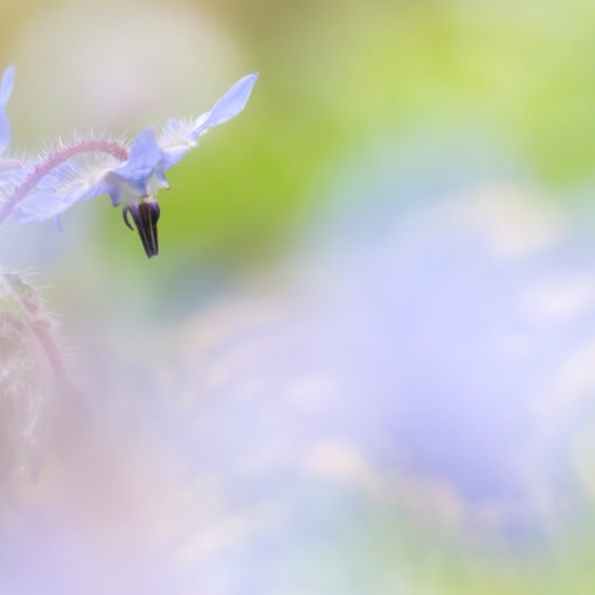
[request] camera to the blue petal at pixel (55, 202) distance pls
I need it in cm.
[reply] Approximately 12.2 cm.
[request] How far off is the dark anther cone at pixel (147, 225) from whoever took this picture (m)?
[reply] Around 0.138 m.
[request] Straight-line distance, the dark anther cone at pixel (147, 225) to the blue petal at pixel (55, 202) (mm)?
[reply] Estimated: 17 mm.
